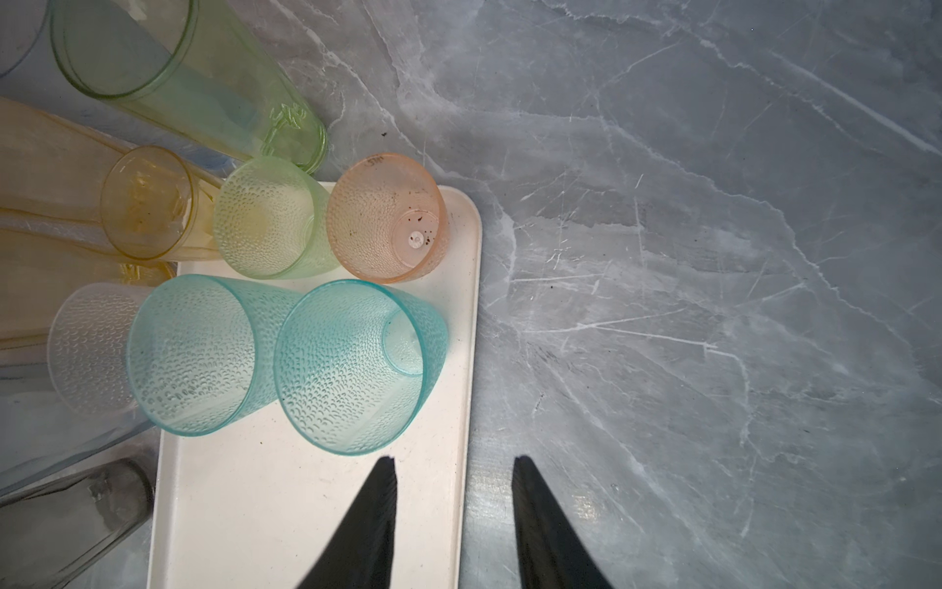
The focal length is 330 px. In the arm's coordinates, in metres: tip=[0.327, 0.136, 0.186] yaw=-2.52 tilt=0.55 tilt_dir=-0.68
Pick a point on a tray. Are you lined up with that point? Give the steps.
Tray: pixel (245, 510)
Going straight down, the gripper lands at: (491, 366)
Offset right in the image ≈ -0.216 m
Offset up in the image ≈ -0.121 m
Image right, in the arm's axes = (cos(yaw), sin(yaw)) = (cos(-2.52), sin(-2.52)) = (-0.813, -0.582)
Image up, in the arm's axes = (-sin(yaw), cos(yaw)) = (0.582, -0.813)
Move = offset right * image right + offset up * image up = -0.216 * (-0.813, -0.582) + (-0.121) * (0.582, -0.813) = (0.105, 0.224) m
Target = tip + move = (0.327, 0.136) + (0.105, 0.224) = (0.432, 0.360) m
Length of the move = sqrt(0.105^2 + 0.224^2) = 0.247 m
Lined up (within 0.02 m)? 0.247 >= 0.02, so no
